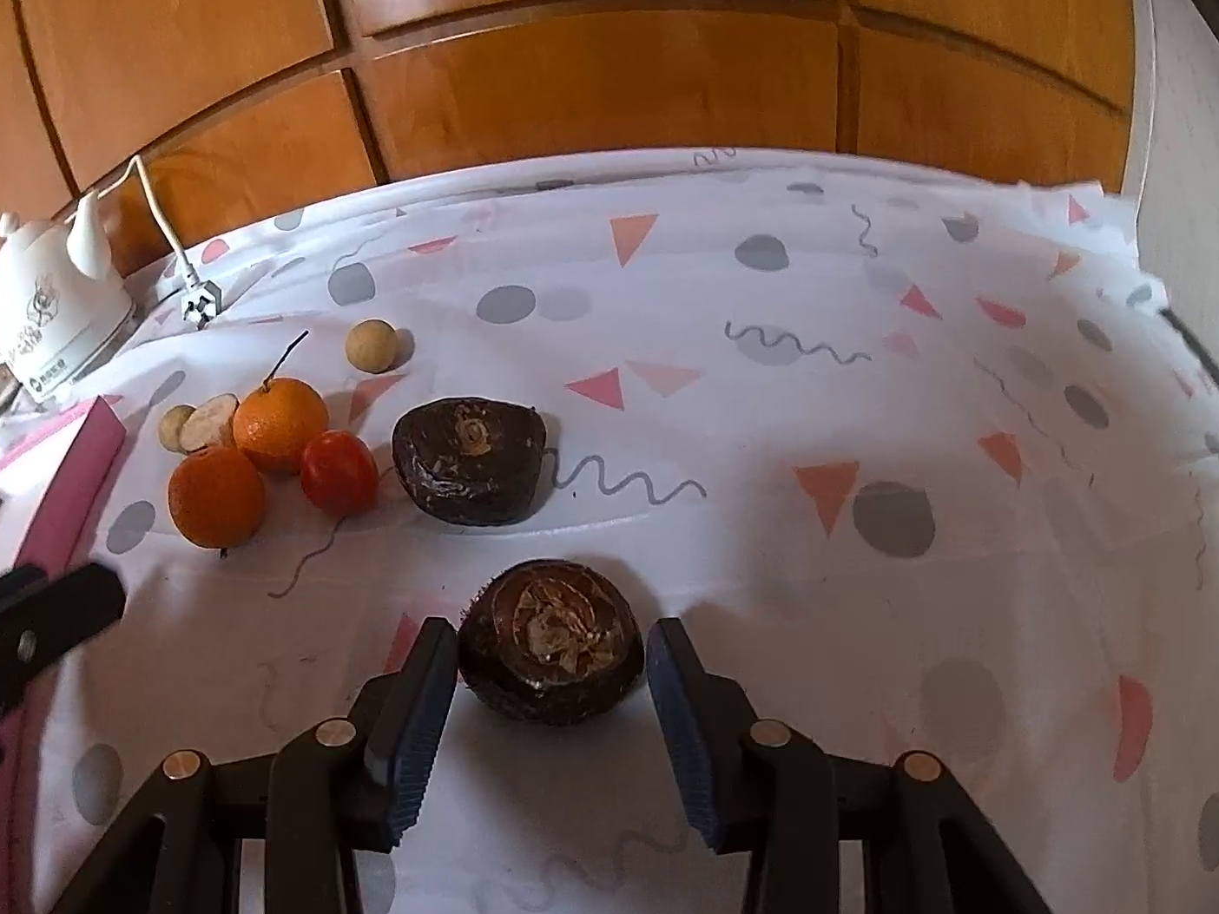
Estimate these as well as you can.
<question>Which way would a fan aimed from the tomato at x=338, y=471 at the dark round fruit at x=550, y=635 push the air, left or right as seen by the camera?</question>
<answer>Right.</answer>
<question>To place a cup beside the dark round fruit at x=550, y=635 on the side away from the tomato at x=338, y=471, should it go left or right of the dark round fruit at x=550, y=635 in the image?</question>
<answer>Right.</answer>
